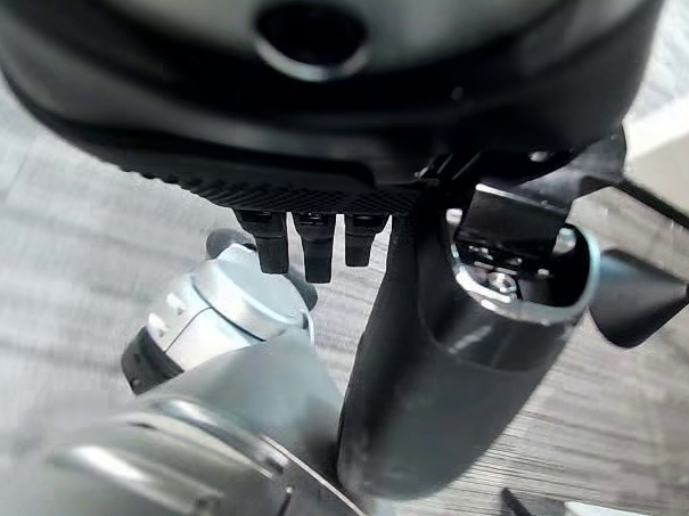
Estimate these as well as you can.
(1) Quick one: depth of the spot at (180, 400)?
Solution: about 11 centimetres
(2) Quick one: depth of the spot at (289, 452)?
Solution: about 11 centimetres
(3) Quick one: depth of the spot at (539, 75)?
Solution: about 5 centimetres
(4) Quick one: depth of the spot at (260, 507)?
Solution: about 9 centimetres
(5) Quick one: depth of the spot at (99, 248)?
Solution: about 52 centimetres
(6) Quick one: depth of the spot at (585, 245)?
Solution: about 6 centimetres
